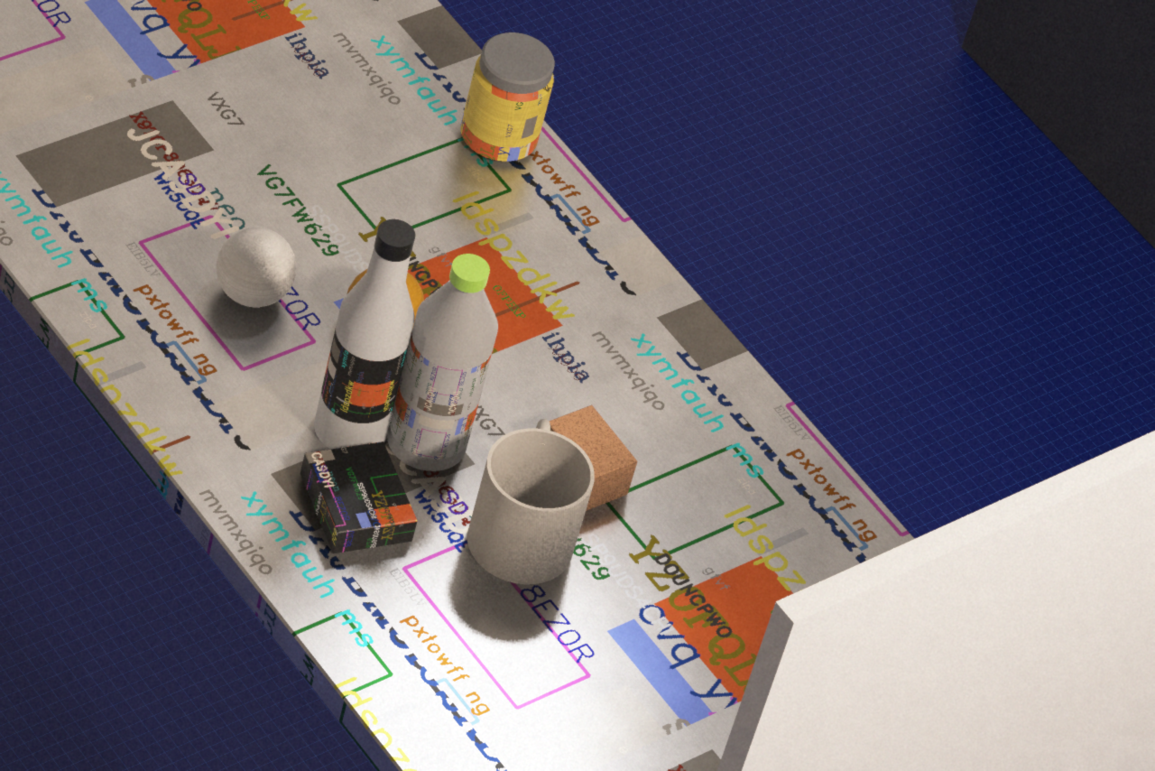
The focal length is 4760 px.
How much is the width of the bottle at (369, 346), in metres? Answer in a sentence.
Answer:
Width-wise, the bottle at (369, 346) comes in at 0.06 m.
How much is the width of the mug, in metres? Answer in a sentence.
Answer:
Width-wise, the mug comes in at 0.08 m.
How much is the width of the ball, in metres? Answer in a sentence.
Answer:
Width-wise, the ball comes in at 0.07 m.
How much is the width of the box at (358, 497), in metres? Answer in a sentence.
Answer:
Width-wise, the box at (358, 497) comes in at 0.07 m.
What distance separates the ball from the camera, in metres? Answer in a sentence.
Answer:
The distance between the lens and the ball is 3.90 m.
